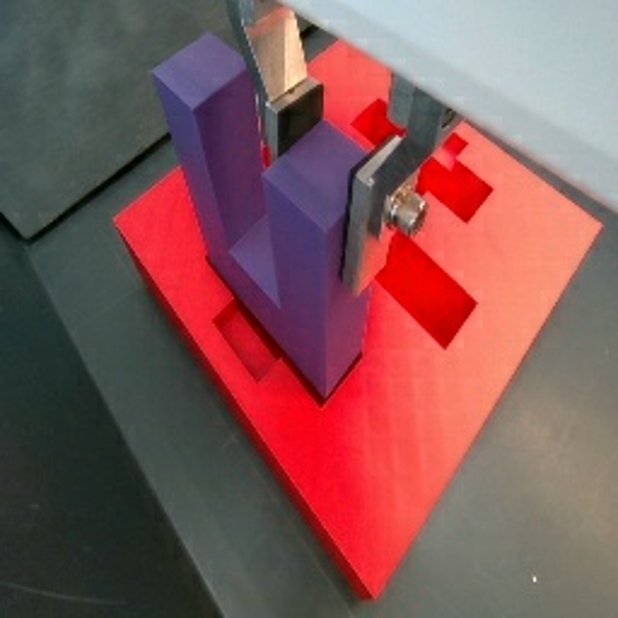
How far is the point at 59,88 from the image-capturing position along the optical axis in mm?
310

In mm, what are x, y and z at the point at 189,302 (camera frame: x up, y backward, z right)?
(4, -224, -67)

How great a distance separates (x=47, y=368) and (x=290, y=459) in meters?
0.157

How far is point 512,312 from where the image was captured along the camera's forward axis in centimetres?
21.9

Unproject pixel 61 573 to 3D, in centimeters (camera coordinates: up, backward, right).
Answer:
(-7.6, -14.5, -9.3)

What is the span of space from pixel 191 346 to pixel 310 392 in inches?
3.38

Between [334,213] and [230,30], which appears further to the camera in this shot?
[230,30]

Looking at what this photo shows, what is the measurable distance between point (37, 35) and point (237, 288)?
247mm

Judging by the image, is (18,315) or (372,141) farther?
(372,141)

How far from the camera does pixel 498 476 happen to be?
0.234 metres

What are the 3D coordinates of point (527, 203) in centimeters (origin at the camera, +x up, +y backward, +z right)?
(5.4, -25.1, 15.1)

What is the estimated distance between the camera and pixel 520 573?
0.213 m

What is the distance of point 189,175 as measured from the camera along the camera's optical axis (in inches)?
7.44

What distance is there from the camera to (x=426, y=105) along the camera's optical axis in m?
0.096

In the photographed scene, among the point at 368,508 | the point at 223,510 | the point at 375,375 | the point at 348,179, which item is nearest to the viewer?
the point at 348,179

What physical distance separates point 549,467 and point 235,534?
0.197m

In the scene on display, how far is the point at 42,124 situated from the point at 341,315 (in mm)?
295

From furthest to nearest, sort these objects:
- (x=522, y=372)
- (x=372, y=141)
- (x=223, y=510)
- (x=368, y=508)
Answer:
1. (x=372, y=141)
2. (x=522, y=372)
3. (x=223, y=510)
4. (x=368, y=508)

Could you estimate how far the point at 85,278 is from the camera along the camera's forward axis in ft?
0.975

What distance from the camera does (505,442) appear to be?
0.795 feet

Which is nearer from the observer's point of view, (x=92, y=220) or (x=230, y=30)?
(x=92, y=220)

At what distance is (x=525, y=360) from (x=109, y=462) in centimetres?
27.6

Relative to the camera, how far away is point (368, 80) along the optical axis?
305 millimetres
